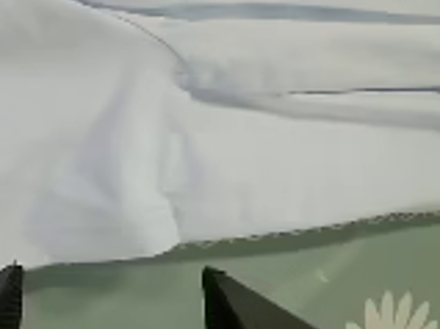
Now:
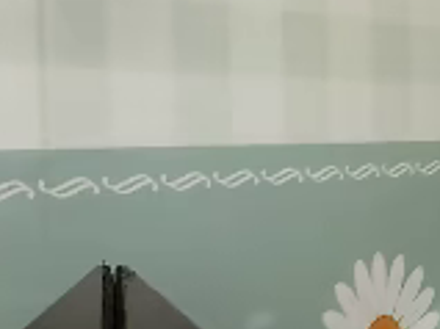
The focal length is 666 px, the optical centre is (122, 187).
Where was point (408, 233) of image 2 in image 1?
[417, 270]
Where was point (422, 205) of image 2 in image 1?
[431, 243]
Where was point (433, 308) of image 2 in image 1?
out of view
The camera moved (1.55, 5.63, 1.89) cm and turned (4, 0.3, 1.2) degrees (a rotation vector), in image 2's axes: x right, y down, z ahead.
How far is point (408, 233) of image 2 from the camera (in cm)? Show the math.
Match in image 1: (417, 270)
Lens distortion: small
Corrected for the turn = (417, 270) rotated by (-4, -0.3, -1.2) degrees = (418, 311)
Parallax in y = 311 − 233 = 78 px
Pixels from centre = 311 − 187 = 124 px
Depth = (focal length × move down − pixels from centre × move ahead) ÷ parallax = (666 × 5.63 − 124 × 1.89) ÷ 78 = (3749.58 − 234.36) ÷ 78 = 3515.22 ÷ 78 = 45.1 cm
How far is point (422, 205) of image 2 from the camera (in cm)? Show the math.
Match in image 1: (431, 243)
Lens distortion: small
Corrected for the turn = (431, 243) rotated by (-4, -0.3, -1.2) degrees = (431, 283)
Parallax in y = 283 − 205 = 78 px
Pixels from centre = 283 − 187 = 96 px
Depth = (focal length × move down − pixels from centre × move ahead) ÷ parallax = (666 × 5.63 − 96 × 1.89) ÷ 78 = (3749.58 − 181.44) ÷ 78 = 3568.14 ÷ 78 = 45.7 cm
